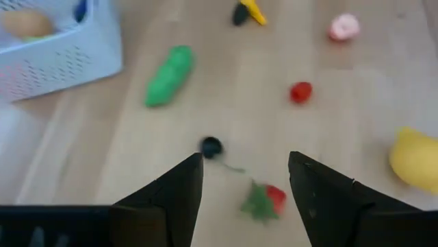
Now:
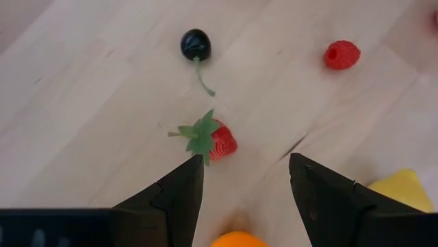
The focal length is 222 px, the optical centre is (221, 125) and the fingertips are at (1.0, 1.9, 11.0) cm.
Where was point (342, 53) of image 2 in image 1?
[300, 90]
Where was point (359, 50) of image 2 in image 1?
[308, 82]
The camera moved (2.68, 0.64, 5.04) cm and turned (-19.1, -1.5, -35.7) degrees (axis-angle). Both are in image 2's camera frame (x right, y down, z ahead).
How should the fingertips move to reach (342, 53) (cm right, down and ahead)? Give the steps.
In image 1: (300, 90)
Lens distortion: small, but there's too little parallax to triangulate reliably
Depth by eye ≈ 17.4 cm
Right of the camera = (x − centre x) × depth / focal length = (342 − 221) × 17.4 / 222 = 9.5 cm
Down from the camera = (y − centre y) × depth / focal length = (53 − 125) × 17.4 / 222 = -5.6 cm
From the fingertips = (right, down, depth) − fingertips = (9.5, -5.6, 17.4) − (1.0, 1.9, 11.0) = (8.5, -7.5, 6.4) cm
Between the fingers? no
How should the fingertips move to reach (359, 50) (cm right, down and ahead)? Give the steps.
In image 1: (308, 82)
Lens distortion: small
Without the rotation = (308, 82) rotated by (19.1, 1.5, 35.7) degrees = (355, 72)
Disparity in y = 72 − 50 = 22 px
Pixels from centre = 72 − 125 = -53 px
Depth = (focal length × move down − pixels from centre × move ahead) / disparity = (222 × 0.64 − (-53) × 5.04) / 22 = (142.08 − (-267.12)) / 22 = 409.2 / 22 = 18.6 cm
Right of the camera ≈ 11.7 cm
Down from the camera ≈ -6.4 cm
From the fingertips = (right, down, depth) − fingertips = (11.7, -6.4, 18.6) − (1.0, 1.9, 11.0) = (10.7, -8.3, 7.6) cm
Between the fingers? no
